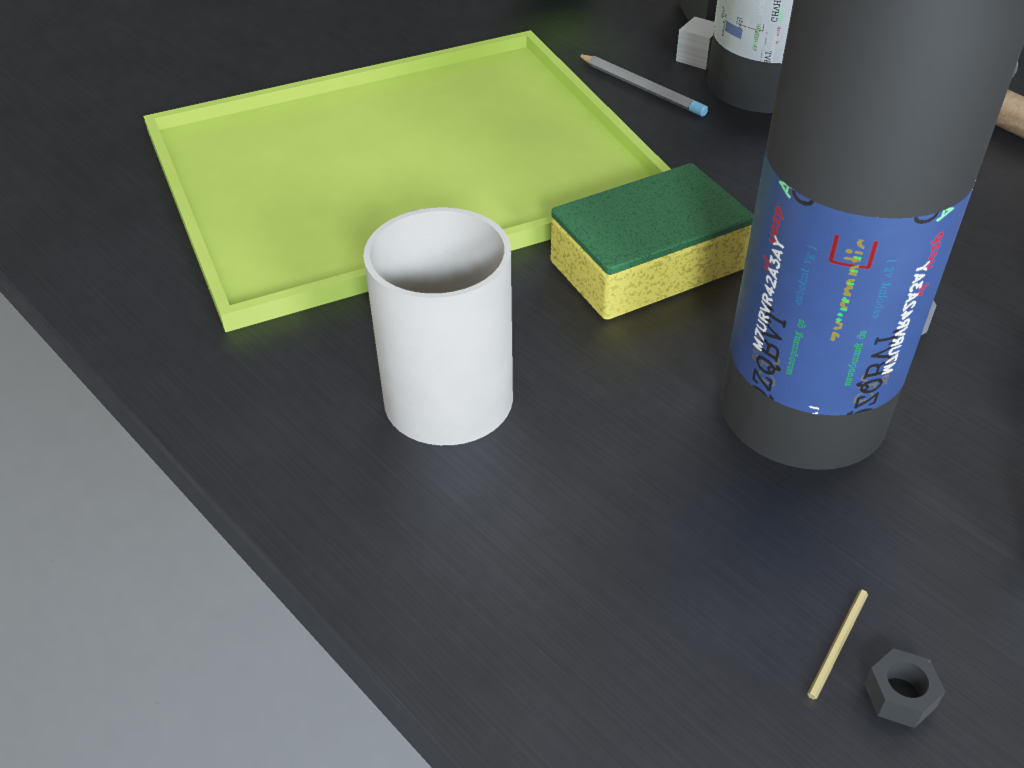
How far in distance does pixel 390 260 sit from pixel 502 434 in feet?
0.353

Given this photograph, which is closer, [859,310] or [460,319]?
[859,310]

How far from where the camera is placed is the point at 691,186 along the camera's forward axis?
642mm

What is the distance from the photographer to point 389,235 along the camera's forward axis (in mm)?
520

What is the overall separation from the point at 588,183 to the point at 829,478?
280 millimetres

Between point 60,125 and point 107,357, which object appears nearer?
point 107,357

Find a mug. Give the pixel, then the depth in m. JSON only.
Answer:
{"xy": [442, 333], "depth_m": 0.492}

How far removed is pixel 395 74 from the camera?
2.676 feet

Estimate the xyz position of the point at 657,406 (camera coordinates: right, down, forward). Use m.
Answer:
(0.078, 0.012, 0.565)

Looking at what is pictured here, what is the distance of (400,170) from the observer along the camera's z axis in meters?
0.724

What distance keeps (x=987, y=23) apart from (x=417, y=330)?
0.265m

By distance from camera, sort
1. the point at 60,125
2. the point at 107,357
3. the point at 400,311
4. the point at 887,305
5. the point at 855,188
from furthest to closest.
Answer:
1. the point at 60,125
2. the point at 107,357
3. the point at 400,311
4. the point at 887,305
5. the point at 855,188

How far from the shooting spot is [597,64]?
0.823 metres

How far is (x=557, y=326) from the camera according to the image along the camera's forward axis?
0.612 metres

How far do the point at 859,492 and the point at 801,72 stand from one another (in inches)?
8.52

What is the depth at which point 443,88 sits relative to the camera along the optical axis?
0.803 meters

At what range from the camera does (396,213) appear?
2.258 ft

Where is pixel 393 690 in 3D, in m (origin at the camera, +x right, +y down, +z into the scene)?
(-0.050, 0.131, 0.447)
